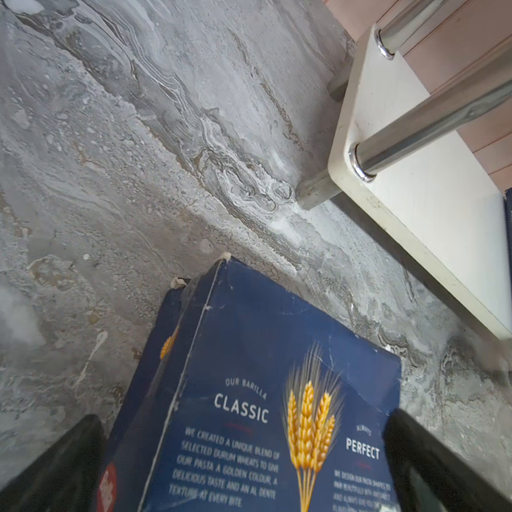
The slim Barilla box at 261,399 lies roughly 3 centimetres from the fingertips.
